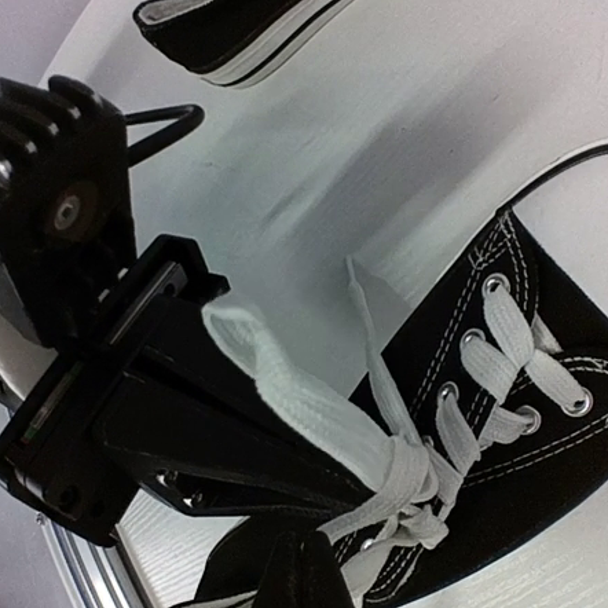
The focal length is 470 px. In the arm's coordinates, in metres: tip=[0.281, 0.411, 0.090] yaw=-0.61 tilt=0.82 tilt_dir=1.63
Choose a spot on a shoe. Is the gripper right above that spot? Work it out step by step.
Shoe: pixel (234, 32)
Spot straight below the gripper: (442, 471)
Offset right in the image ≈ -0.077 m
Offset up in the image ≈ 0.205 m
Image right, in the arm's axes = (cos(yaw), sin(yaw)) = (cos(-0.61), sin(-0.61)) = (0.820, -0.573)
Image up, in the arm's axes = (-sin(yaw), cos(yaw)) = (0.573, 0.820)
Move = offset right · image right + offset up · image up = -0.077 · (0.820, -0.573) + 0.205 · (0.573, 0.820) = (0.054, 0.212) m
New position = tip + move = (0.281, 0.411) + (0.054, 0.212) = (0.335, 0.623) m
Distance to move = √(0.054² + 0.212²) = 0.219 m
Lined up (within 0.02 m)? 0.219 ≥ 0.02, so no
